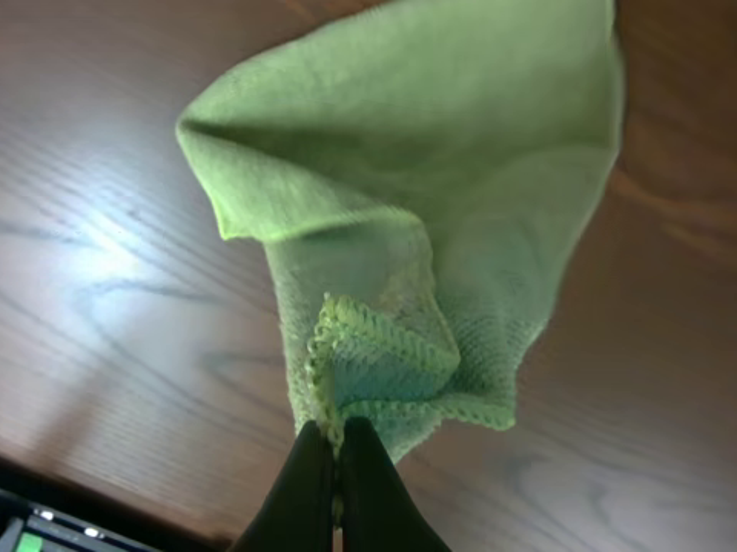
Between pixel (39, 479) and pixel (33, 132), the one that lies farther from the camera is pixel (39, 479).
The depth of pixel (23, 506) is 35.5 cm.
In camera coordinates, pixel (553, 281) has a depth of 33.0 cm.
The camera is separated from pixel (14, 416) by 34.9 cm.
